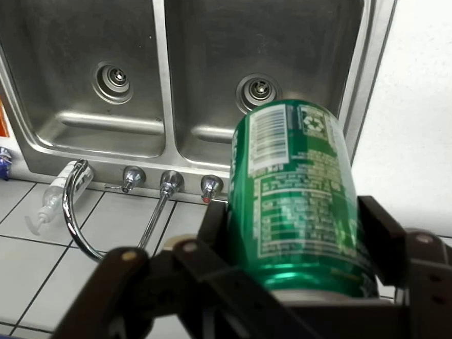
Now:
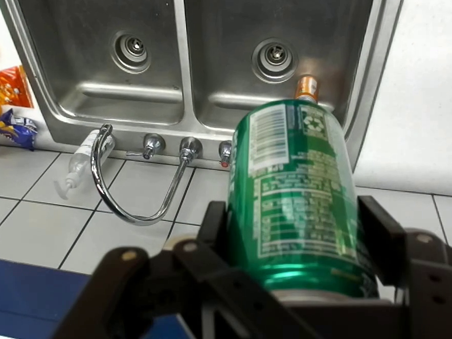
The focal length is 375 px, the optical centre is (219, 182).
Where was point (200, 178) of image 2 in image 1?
[181, 211]
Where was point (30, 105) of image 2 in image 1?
[5, 134]
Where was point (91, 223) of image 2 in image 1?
[64, 260]
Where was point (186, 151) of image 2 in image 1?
[167, 185]
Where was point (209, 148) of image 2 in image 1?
[191, 181]
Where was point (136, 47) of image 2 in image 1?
[119, 77]
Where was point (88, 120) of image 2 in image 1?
[66, 150]
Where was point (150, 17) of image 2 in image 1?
[132, 49]
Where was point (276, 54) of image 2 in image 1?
[260, 89]
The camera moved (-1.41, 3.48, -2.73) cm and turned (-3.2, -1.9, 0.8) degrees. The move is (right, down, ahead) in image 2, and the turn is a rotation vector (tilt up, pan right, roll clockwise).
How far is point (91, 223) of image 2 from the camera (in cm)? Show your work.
Match in image 1: (64, 260)
Lens distortion: small
Corrected for the turn = (64, 260) rotated by (3.2, 1.9, -0.8) degrees = (81, 240)
Disparity in y = 240 - 223 = 17 px
Pixels from centre = 240 - 182 = 58 px
Depth = (focal length * move down - pixels from centre * move ahead) / disparity = (375 * 3.48 - 58 * (-2.73)) / 17 = (1305 - (-158.34)) / 17 = 1463.34 / 17 = 86.1 cm
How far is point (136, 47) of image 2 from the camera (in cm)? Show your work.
Match in image 1: (119, 77)
Lens distortion: small
Corrected for the turn = (119, 77) rotated by (3.2, 1.9, -0.8) degrees = (129, 56)
Disparity in y = 56 - 47 = 9 px, too small to triangulate
Estimated depth ~ 95.5 cm
